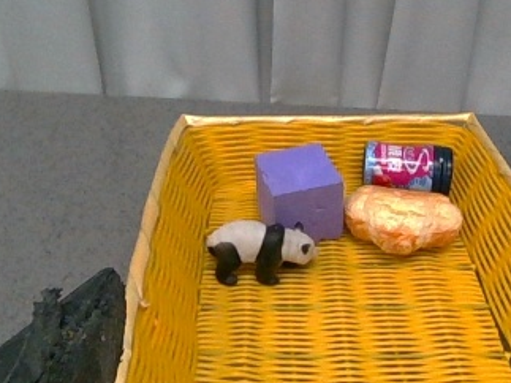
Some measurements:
approach-axis distance from the jaw tips to the yellow tray at (155,310): 21.8 centimeters
the yellow tray at (155,310) lateral offset from jaws: left 11.2 centimeters
